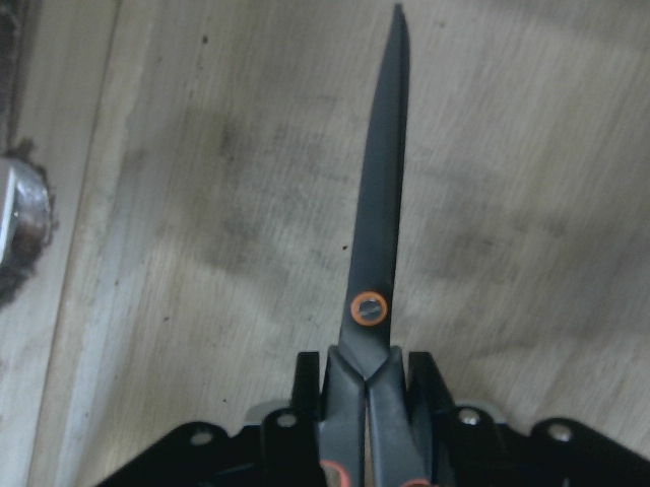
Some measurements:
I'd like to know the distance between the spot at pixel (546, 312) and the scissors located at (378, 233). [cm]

I'd say 7.3 cm.

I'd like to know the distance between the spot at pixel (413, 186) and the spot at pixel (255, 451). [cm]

I'd say 9.3 cm.

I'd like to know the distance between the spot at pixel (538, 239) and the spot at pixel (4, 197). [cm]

I'd say 15.8 cm.

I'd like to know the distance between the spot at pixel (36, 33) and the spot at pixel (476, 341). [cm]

I'd say 15.3 cm.

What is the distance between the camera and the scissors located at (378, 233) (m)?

Maybe 0.133 m.

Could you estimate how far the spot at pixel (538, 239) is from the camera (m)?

That's 0.156 m.

